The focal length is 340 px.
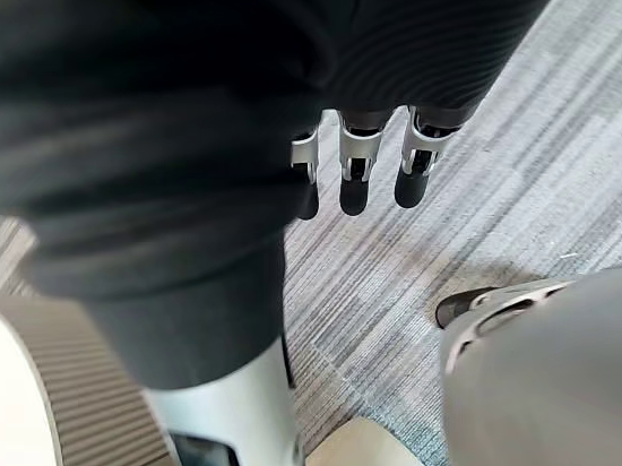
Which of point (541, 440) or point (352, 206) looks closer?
point (541, 440)

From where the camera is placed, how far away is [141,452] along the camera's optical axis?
523 mm

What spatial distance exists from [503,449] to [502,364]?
39 mm

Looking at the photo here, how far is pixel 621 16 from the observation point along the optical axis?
0.486m

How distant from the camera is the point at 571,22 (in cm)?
50.8

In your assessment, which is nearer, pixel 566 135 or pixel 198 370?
pixel 198 370

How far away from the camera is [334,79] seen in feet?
0.249

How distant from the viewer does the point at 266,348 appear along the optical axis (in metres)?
0.070

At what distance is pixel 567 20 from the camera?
0.510 metres

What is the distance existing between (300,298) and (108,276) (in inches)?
21.38

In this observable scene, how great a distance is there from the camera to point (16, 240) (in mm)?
848

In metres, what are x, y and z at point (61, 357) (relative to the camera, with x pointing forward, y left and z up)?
(0.492, 0.351, -0.176)

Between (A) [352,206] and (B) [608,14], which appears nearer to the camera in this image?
(A) [352,206]

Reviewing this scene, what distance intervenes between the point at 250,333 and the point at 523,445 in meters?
0.129

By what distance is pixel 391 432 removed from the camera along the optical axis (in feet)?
1.656

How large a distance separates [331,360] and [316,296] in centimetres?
10.5

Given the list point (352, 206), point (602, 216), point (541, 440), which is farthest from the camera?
point (602, 216)

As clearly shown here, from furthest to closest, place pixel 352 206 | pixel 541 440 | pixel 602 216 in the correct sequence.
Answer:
pixel 602 216 → pixel 352 206 → pixel 541 440

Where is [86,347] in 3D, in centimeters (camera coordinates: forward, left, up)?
(53.5, 34.3, -17.6)

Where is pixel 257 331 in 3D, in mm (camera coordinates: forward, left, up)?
(67, 10, -19)

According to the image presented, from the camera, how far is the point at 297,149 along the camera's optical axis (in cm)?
13.3

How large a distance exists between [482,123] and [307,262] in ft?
1.180

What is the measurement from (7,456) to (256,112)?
0.564 metres
